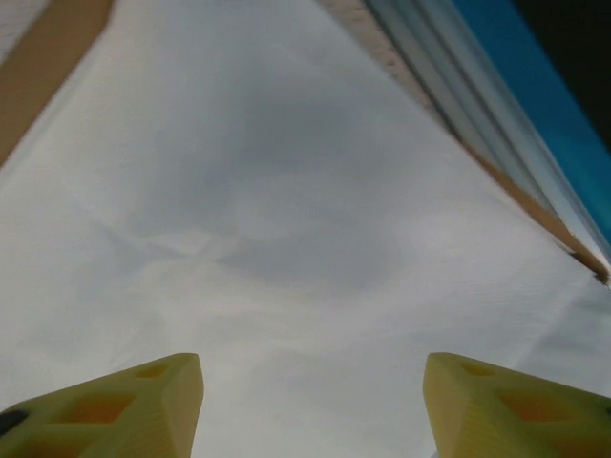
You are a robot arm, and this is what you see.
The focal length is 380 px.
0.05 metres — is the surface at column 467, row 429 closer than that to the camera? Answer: No.
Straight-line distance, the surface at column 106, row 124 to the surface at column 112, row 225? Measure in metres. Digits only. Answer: 0.040
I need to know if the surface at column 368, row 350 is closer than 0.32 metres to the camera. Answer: Yes.
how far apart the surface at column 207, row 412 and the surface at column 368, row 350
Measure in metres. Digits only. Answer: 0.071
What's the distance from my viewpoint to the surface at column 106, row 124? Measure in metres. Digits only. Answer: 0.147
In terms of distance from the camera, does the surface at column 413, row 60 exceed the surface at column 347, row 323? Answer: Yes.
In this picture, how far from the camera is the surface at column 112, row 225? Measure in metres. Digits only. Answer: 0.151
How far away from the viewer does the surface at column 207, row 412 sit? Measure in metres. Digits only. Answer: 0.154
